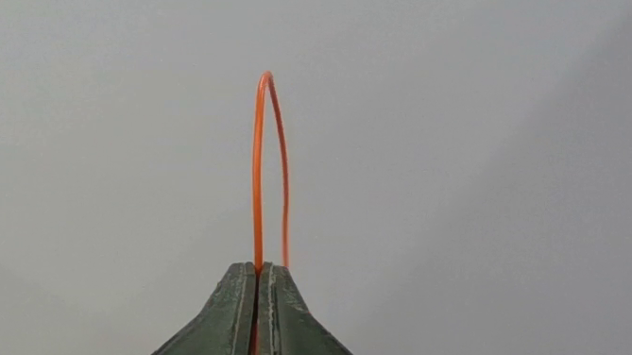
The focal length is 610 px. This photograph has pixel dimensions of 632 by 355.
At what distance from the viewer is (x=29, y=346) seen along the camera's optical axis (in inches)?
22.73

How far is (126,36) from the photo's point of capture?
0.49m

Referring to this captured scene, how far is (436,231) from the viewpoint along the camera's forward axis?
502 millimetres

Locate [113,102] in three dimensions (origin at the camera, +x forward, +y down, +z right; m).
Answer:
(0.510, -0.064, -0.173)

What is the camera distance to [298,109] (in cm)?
49.1

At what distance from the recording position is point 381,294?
52.2cm

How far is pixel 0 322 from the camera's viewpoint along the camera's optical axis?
0.57 m

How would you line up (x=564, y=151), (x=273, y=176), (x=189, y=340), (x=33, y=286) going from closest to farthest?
(x=189, y=340), (x=564, y=151), (x=273, y=176), (x=33, y=286)

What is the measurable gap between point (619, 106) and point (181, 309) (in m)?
0.39

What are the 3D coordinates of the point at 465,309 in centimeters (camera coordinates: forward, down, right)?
(51.6, 11.0, 12.3)

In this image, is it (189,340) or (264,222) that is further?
(264,222)

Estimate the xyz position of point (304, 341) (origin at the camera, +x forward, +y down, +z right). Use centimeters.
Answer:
(9.5, 2.6, -0.2)

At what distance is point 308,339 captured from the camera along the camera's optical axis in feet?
0.31

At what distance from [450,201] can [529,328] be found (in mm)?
127

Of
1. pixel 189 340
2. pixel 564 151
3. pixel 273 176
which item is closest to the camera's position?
pixel 189 340

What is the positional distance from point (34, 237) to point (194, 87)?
217 millimetres

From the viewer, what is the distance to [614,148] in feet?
1.53

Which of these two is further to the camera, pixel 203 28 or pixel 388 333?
pixel 388 333

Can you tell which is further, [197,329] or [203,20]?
[203,20]

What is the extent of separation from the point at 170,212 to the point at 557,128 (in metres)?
0.32

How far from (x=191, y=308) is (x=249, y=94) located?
0.20m

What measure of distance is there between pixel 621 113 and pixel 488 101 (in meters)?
0.09

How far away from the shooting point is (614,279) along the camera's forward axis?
493mm
